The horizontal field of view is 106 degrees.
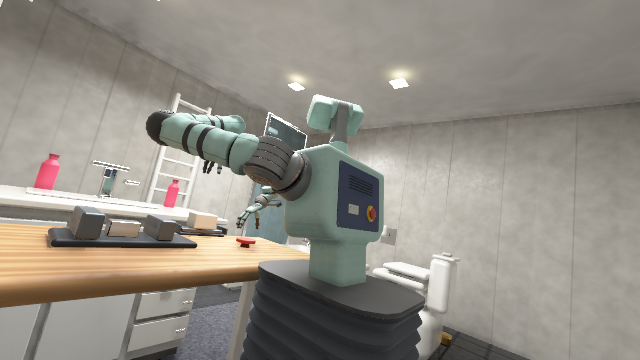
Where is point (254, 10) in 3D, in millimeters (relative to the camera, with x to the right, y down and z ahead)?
(-576, -1491, 2143)

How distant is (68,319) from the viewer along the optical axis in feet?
3.732

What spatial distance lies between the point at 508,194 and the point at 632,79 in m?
1.390

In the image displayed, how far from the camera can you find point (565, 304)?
2.412 metres

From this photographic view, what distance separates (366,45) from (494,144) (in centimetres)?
210.1

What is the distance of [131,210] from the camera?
1291 millimetres

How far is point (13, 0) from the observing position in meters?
2.320

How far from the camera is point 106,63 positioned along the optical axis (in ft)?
9.343

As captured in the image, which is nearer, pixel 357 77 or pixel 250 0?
pixel 250 0

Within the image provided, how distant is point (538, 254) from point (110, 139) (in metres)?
5.018

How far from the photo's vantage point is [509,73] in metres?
2.341

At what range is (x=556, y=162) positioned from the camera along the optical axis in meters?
2.686

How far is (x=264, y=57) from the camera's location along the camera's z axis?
110.23 inches

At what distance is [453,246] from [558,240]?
99.4 centimetres

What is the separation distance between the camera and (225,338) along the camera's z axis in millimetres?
1823

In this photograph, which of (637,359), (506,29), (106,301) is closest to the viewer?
(106,301)

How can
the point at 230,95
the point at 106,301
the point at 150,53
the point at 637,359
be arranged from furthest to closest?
the point at 230,95, the point at 150,53, the point at 637,359, the point at 106,301

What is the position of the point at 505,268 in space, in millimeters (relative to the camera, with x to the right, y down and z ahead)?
(2097, 1001, 2755)

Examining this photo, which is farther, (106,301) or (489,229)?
(489,229)

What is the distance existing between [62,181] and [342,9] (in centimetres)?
333.0

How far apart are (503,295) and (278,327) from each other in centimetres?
317.1

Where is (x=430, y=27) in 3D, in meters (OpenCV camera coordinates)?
(0.901, -1.243, 1.986)

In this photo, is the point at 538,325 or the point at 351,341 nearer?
the point at 351,341
